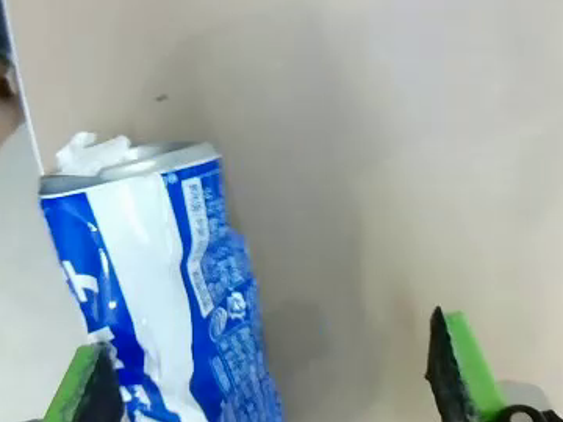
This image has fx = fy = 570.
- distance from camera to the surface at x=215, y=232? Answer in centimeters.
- Roughly 14.3 centimetres.
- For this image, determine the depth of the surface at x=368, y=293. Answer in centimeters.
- Roughly 18.4 centimetres.
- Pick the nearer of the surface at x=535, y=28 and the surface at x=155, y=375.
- The surface at x=155, y=375.
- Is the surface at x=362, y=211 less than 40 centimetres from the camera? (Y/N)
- Y.
